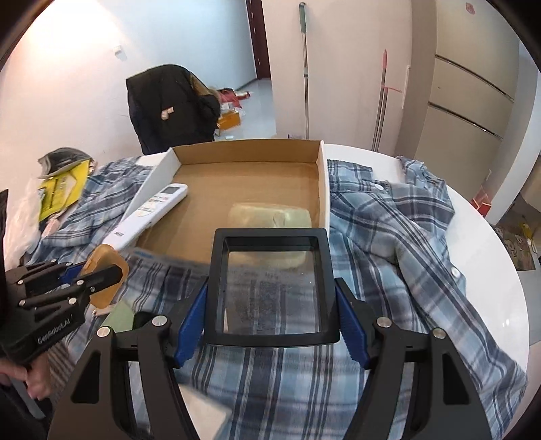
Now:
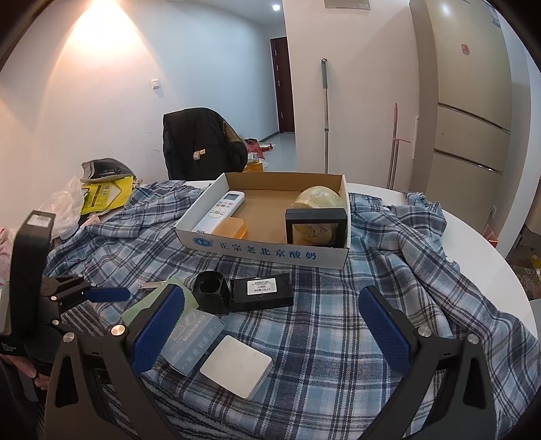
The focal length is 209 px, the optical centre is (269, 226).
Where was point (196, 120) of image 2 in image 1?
[161, 79]
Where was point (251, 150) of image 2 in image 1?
[226, 99]
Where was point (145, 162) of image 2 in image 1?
[114, 129]
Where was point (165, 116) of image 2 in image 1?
[127, 80]
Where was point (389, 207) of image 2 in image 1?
[382, 184]
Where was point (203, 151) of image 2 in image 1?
[171, 109]
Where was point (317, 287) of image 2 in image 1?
[282, 314]
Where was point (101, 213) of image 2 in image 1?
[59, 213]
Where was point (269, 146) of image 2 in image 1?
[247, 93]
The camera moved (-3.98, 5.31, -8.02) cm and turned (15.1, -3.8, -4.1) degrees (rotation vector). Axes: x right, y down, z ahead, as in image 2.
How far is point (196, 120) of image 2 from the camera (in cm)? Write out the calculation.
In image 1: (161, 79)
Lens distortion: too large to triangulate
Estimated depth ≈ 126.7 cm
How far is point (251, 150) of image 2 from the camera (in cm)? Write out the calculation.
In image 1: (226, 99)
Lens distortion: too large to triangulate
Estimated depth ≈ 252.9 cm
